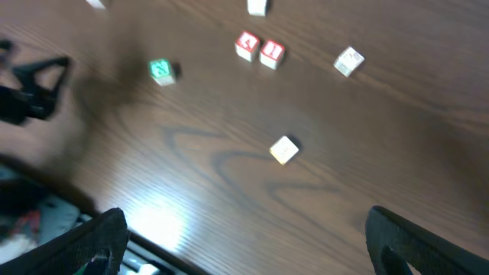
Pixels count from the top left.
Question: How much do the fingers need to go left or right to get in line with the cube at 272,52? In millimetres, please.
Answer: My estimate is 48 mm to the right.

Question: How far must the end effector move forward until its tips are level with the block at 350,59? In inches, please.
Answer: Estimated 13.6 in.

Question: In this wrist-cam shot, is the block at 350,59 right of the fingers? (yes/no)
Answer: Yes.

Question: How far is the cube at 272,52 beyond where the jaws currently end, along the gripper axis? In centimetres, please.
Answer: Around 35.9 cm to go.

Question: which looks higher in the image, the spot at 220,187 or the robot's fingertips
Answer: The spot at 220,187 is higher in the image.

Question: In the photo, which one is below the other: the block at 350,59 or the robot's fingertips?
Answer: The robot's fingertips appear below the block at 350,59 in the photo.

